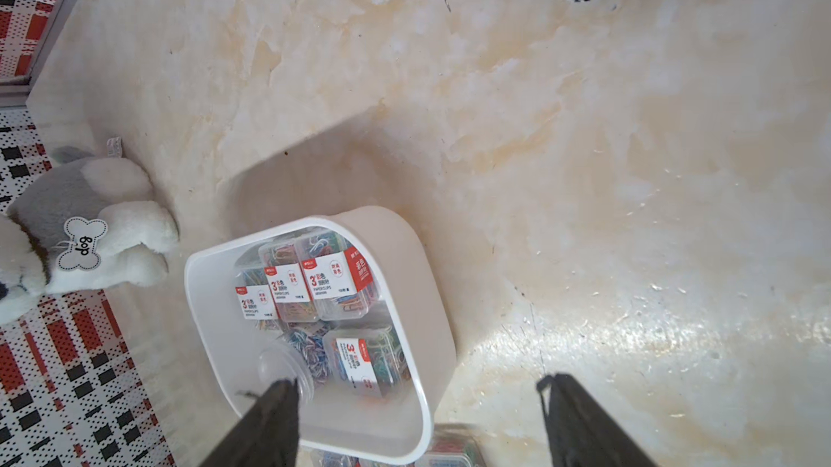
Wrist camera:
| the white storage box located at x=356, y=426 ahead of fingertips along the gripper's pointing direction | 12.7 centimetres |
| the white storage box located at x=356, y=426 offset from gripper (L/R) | Left 5.0 centimetres |
